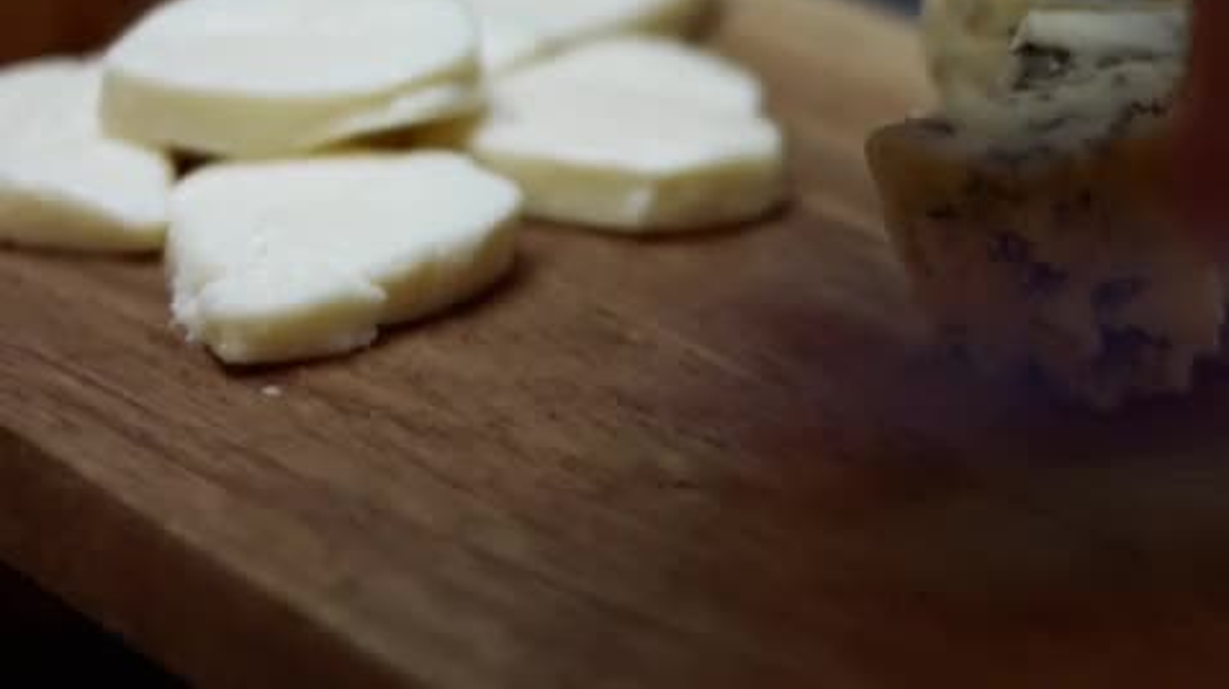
[INFO] 3D distance between the round cheese slice @ 294,60 and the blue cheese cube @ 1073,173 (cm): 11.4
